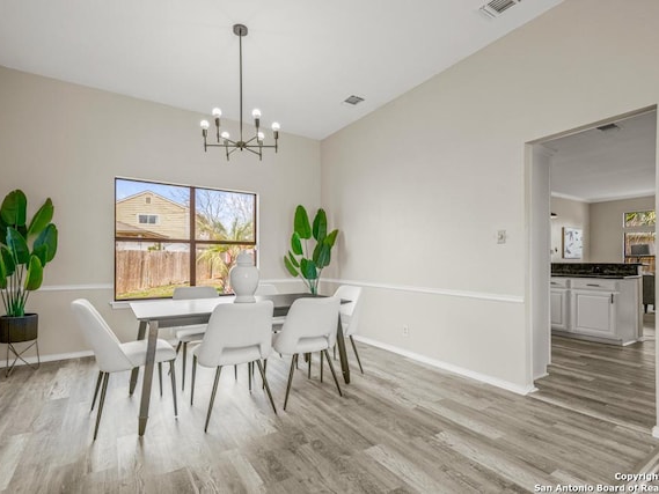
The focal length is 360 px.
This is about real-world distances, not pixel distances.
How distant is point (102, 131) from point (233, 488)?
4.13 metres

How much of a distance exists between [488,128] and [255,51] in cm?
233

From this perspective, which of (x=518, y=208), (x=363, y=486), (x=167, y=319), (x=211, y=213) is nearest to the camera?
(x=363, y=486)

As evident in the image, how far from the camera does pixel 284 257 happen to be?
5.47 meters

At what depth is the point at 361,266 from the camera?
196 inches

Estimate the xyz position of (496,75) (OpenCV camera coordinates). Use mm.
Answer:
(1533, -1579, 3324)

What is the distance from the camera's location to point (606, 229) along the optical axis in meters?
8.75

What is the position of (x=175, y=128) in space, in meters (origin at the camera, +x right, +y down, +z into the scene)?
(-2.02, -1.54, 4.61)

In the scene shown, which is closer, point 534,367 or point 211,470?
point 211,470

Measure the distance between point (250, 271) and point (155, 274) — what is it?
2.23 m

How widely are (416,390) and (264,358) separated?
1.41 m

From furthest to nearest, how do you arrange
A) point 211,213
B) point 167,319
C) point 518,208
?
point 211,213 → point 518,208 → point 167,319

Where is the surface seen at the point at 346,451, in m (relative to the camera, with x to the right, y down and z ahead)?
(0.10, 1.23, 2.14)

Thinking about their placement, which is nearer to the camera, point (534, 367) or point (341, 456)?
point (341, 456)

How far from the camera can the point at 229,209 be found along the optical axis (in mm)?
5160

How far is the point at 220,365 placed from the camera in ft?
7.88

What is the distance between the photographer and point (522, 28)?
3102 mm

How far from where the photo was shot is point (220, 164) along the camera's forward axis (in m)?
4.95

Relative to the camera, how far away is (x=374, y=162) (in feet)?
15.7

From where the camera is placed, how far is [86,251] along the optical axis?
13.2ft

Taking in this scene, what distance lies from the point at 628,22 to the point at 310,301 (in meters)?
2.94

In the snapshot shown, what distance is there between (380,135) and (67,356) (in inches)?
179

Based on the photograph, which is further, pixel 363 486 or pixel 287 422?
pixel 287 422
